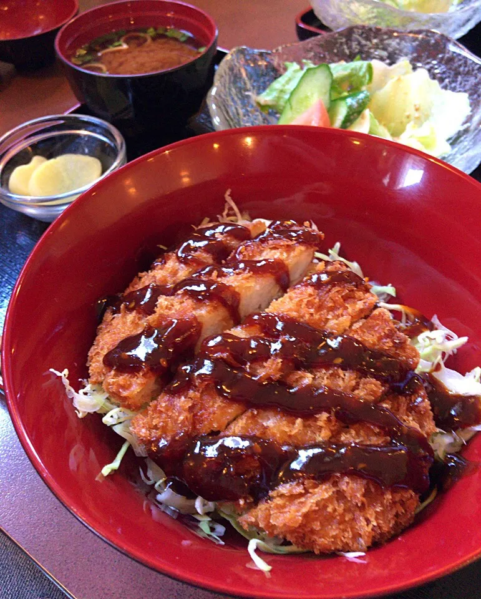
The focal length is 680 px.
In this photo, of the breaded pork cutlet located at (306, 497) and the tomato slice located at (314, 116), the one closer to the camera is the breaded pork cutlet.
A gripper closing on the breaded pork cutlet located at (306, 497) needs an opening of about 9.3 centimetres.
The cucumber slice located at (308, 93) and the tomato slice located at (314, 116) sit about 2.0 centimetres from each other.
